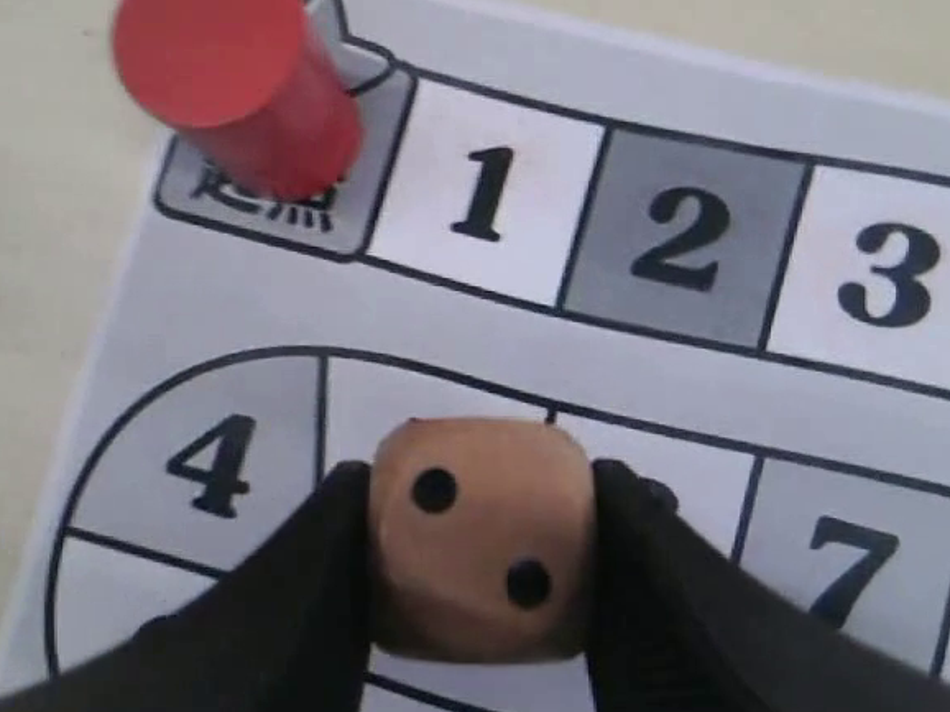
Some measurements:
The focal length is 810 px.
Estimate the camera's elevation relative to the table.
185 millimetres
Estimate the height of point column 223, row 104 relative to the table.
54 millimetres
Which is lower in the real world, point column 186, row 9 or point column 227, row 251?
Point column 227, row 251
